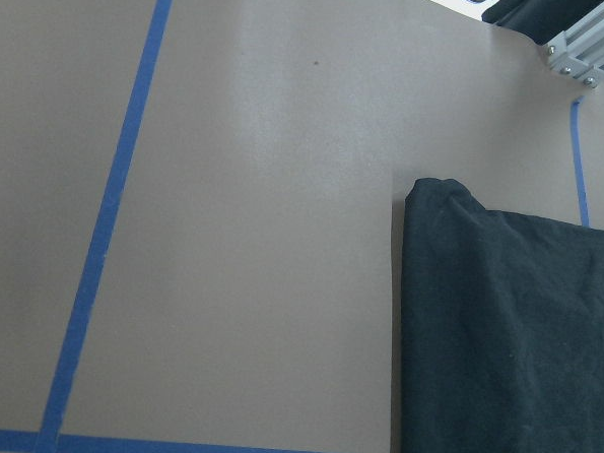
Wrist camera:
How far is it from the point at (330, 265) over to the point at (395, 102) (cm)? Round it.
Approximately 16 cm

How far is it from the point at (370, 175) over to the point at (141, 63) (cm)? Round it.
Approximately 18 cm

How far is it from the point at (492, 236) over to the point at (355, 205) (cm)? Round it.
Approximately 11 cm

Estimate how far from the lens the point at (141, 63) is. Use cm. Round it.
Approximately 32 cm

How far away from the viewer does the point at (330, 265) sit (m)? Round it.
Approximately 0.33 m

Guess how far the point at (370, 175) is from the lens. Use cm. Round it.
Approximately 36 cm

